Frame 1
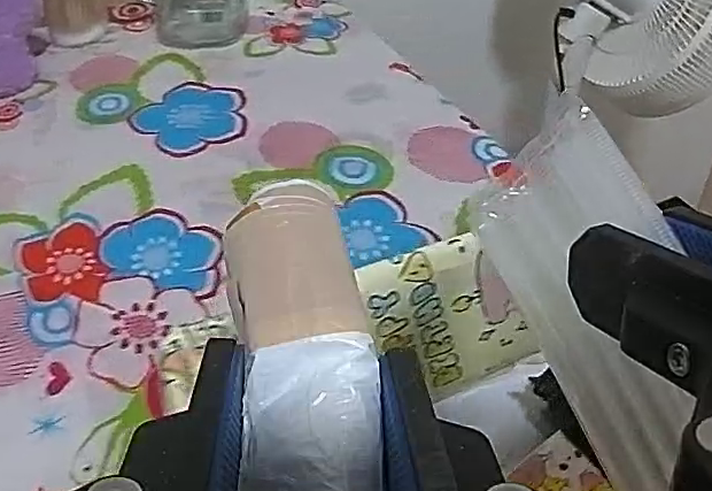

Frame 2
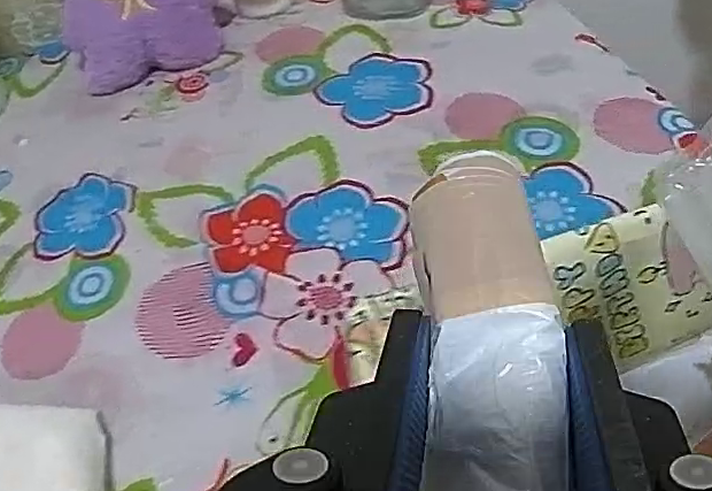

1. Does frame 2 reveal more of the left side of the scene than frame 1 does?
Yes.
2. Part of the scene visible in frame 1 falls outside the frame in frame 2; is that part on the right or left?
Right.
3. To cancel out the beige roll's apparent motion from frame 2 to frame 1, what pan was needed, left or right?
Left.
